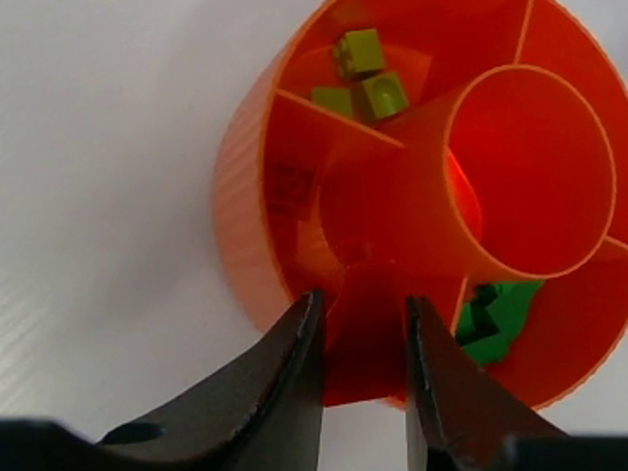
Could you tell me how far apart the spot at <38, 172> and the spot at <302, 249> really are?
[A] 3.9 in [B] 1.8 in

[A] 3.9 in

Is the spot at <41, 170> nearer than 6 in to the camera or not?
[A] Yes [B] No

[B] No

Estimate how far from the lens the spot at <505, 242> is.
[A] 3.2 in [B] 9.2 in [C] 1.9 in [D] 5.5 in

[B] 9.2 in

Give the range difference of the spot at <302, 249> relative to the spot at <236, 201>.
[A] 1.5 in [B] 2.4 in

[A] 1.5 in

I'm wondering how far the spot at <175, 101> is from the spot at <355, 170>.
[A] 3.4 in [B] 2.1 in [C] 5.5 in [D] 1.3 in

[A] 3.4 in

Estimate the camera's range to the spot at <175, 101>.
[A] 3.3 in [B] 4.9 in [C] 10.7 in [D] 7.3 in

[C] 10.7 in

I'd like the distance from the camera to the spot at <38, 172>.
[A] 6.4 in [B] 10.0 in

[B] 10.0 in

